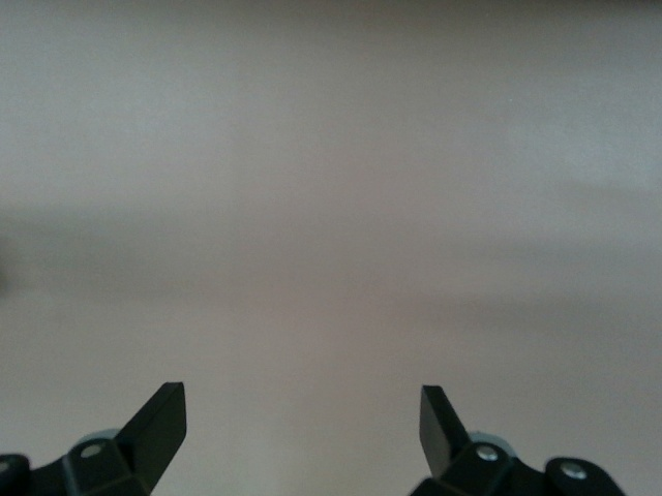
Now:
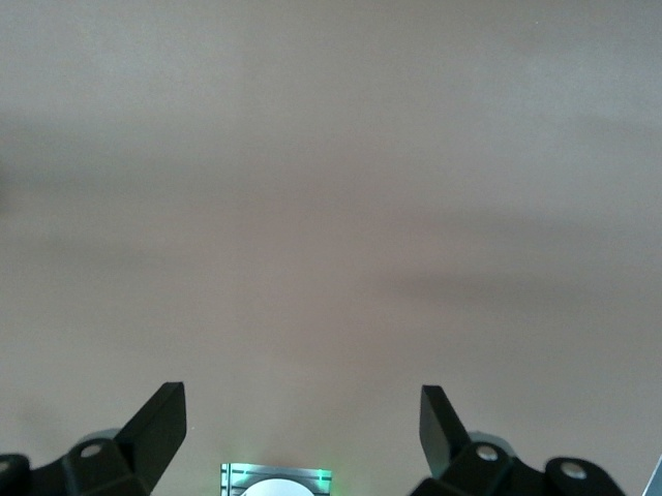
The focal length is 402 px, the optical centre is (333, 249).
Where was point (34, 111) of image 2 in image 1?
[45, 198]
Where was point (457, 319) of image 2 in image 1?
[456, 389]
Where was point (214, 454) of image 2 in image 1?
out of view
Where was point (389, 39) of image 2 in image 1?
[369, 121]
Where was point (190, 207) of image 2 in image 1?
[186, 282]
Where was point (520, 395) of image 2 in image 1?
hidden
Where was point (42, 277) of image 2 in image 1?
[47, 351]
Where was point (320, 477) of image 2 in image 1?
out of view
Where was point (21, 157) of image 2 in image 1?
[31, 240]
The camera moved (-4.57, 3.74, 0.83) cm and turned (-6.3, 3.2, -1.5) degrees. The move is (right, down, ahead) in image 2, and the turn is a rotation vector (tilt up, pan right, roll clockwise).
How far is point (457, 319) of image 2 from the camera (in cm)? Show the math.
Match in image 1: (456, 389)
Lens distortion: small
Without the rotation = (456, 389) rotated by (6.3, -3.2, 1.5) degrees = (425, 342)
Disparity in x = 425 - 457 = -32 px
Pixels from centre = 425 - 333 = 92 px
Depth = (focal length * move right - pixels from centre * move ahead) / disparity = (402 * (-4.57) - 92 * 0.83) / (-32) = (-1837.14 - 76.36) / (-32) = -1913.5 / (-32) = 59.8 cm
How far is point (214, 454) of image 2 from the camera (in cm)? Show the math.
Match in image 1: out of view, so can't triangulate
Depth by eye: about 69.2 cm
